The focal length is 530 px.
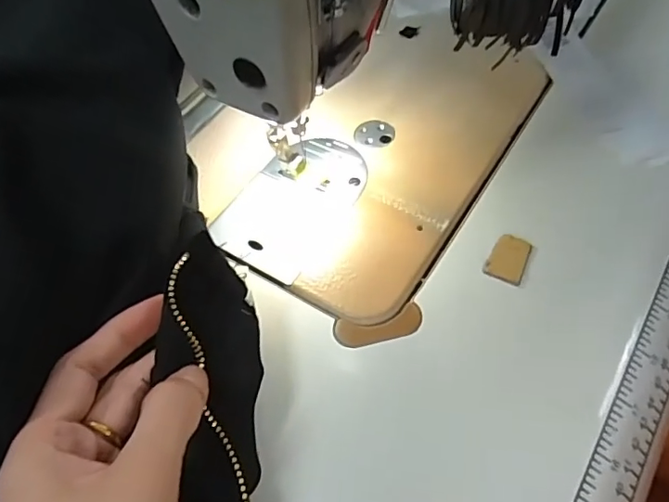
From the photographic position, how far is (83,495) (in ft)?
0.547

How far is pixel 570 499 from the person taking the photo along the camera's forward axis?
0.205 meters

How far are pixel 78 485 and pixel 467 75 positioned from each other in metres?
0.298

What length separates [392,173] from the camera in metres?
0.309

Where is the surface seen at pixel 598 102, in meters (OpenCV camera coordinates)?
(0.158, -0.089, 0.317)

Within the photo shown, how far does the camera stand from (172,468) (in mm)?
170

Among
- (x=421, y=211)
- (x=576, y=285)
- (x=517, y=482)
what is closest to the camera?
(x=517, y=482)

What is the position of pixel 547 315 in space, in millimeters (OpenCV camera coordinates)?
(98, 29, 246)

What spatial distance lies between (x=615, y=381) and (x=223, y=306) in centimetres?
16.8

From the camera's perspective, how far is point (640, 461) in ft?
0.718

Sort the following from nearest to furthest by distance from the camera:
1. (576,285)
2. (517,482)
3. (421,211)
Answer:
(517,482) → (576,285) → (421,211)

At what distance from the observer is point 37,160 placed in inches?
9.43

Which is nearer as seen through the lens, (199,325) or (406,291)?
(199,325)

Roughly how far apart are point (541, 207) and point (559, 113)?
0.072 meters

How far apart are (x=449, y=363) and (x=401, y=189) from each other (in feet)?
0.342

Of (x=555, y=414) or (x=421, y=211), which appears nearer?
(x=555, y=414)

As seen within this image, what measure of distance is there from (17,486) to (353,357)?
0.450ft

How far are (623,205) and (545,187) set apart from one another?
3.9cm

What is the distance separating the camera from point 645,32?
1.162ft

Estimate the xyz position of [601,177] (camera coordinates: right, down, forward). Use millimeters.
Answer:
(143, -39, 285)

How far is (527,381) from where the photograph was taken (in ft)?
0.764

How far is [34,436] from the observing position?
0.582 feet

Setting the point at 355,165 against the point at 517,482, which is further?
the point at 355,165
